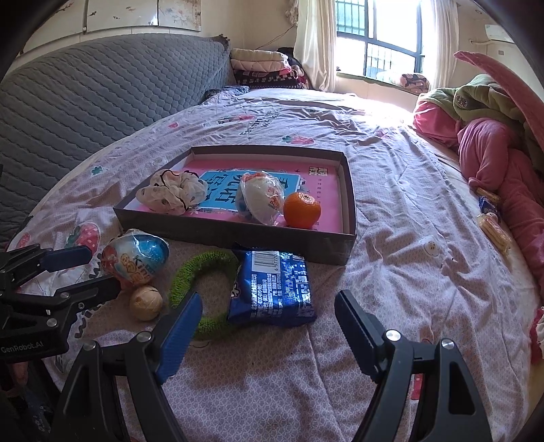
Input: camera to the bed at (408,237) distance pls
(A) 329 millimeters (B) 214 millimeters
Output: B
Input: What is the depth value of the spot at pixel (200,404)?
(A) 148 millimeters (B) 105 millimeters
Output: B
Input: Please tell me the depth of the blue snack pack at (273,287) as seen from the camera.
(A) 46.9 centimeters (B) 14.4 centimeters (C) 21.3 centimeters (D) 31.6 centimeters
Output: B
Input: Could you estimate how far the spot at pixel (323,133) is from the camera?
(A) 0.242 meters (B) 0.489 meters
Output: B
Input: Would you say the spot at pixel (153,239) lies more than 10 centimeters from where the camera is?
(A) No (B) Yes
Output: B
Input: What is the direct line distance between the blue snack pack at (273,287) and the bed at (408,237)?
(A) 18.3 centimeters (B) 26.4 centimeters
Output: A
